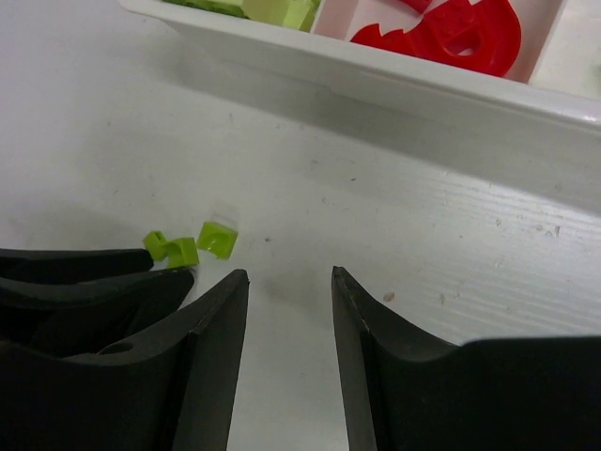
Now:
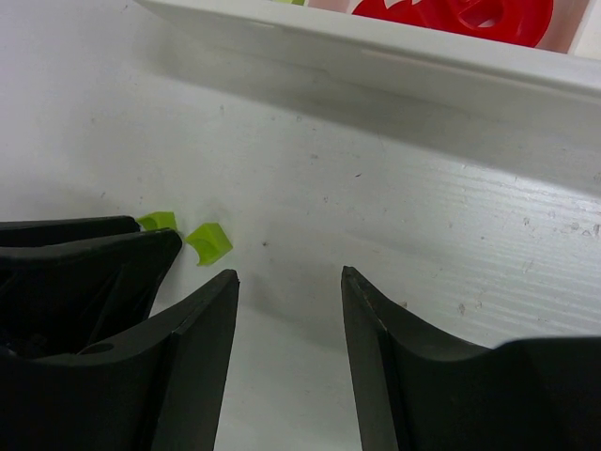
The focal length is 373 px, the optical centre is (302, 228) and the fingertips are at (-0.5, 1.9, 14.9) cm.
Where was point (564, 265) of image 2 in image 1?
[530, 261]
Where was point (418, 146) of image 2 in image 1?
[406, 154]
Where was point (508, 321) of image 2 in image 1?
[481, 310]
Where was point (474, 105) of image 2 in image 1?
[455, 122]
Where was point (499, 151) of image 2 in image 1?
[475, 161]
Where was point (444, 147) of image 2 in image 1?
[428, 157]
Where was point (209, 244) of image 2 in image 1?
[220, 241]
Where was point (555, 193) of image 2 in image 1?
[523, 198]
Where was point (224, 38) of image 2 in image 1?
[235, 53]
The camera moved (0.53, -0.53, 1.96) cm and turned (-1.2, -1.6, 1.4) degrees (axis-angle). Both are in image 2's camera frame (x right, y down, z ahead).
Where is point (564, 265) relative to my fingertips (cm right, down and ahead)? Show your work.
Match in image 1: (530, 261)
Lens distortion: small
Without the rotation = (530, 261) rotated by (1.2, 1.6, -1.4) degrees = (545, 248)
Shift in x = 545 - 564 = -19 px
Pixels from centre = 545 - 302 = 243 px
Depth = (focal length * move right - pixels from centre * move ahead) / shift = (373 * 0.53 - 243 * 1.96) / (-19) = (197.69 - 476.28) / (-19) = -278.59 / (-19) = 14.7 cm
Right of the camera ≈ 10.5 cm
Down from the camera ≈ 1.5 cm
From the fingertips = (right, down, depth) - fingertips = (10.5, 1.5, 14.7) - (-0.5, 1.9, 14.9) = (11.0, -0.4, -0.2) cm
Between the fingers? no
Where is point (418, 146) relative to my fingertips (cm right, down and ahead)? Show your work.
Match in image 1: (406, 154)
Lens distortion: small
Without the rotation = (406, 154) rotated by (1.2, 1.6, -1.4) degrees = (416, 143)
Shift in y = 143 - 146 = -3 px, too small to triangulate
Depth by eye ≈ 15.9 cm
Right of the camera = (x - centre x) * depth / focal length = (418 - 302) * 15.9 / 373 = 4.9 cm
Down from the camera = (y - centre y) * depth / focal length = (146 - 228) * 15.9 / 373 = -3.5 cm
From the fingertips = (right, down, depth) - fingertips = (4.9, -3.5, 15.9) - (-0.5, 1.9, 14.9) = (5.4, -5.4, 1.0) cm
Between the fingers? no
